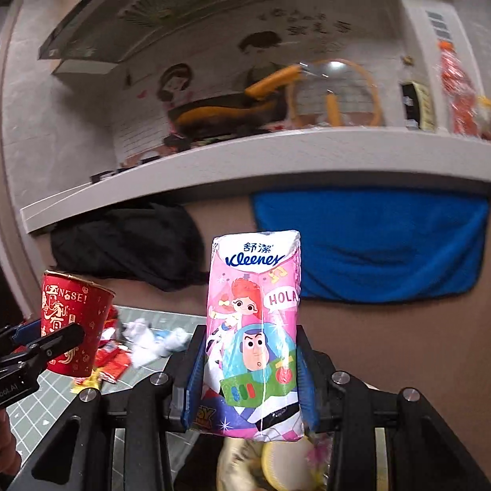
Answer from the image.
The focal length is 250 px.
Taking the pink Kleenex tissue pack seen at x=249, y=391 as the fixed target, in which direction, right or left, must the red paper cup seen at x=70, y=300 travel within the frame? right
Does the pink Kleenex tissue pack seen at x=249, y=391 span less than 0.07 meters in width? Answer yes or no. yes
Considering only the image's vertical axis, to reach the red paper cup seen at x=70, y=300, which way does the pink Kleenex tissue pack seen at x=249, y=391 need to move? up
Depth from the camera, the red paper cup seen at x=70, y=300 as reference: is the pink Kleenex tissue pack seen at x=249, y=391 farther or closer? closer
